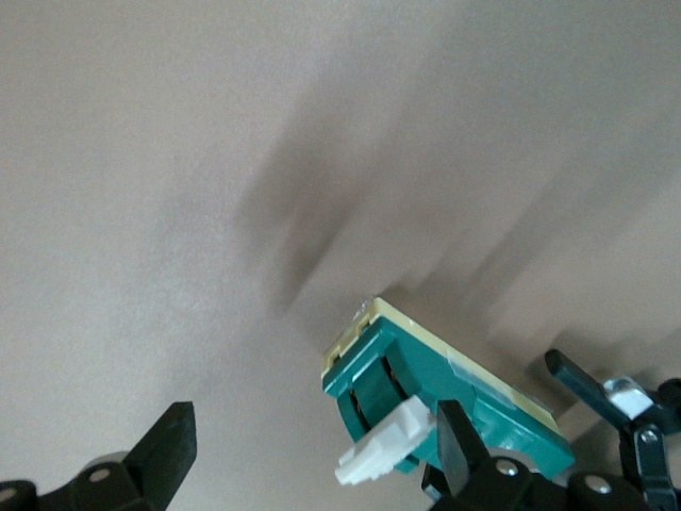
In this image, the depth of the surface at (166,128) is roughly 16 cm.
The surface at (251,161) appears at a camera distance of 17 cm.
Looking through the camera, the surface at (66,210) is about 18 cm away.
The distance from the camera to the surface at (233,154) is 17 cm.
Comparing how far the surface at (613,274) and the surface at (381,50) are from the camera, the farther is the surface at (613,274).
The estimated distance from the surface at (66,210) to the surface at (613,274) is 25 cm.
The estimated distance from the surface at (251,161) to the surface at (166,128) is 4 cm.
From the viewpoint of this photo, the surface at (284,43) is 15 cm away.
